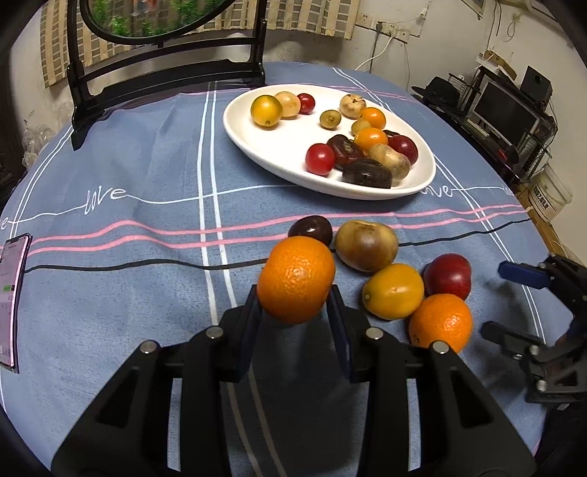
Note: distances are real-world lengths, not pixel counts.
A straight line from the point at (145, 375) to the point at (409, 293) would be 0.14 meters long.
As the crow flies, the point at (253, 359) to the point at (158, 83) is 0.43 meters.
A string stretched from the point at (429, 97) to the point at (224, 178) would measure 1.23 meters.
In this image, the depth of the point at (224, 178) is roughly 0.20 meters.
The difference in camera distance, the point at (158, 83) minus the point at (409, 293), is 0.16 meters.
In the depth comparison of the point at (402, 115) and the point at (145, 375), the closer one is the point at (145, 375).
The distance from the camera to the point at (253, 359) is 0.12 meters.
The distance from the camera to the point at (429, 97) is 0.87 meters.
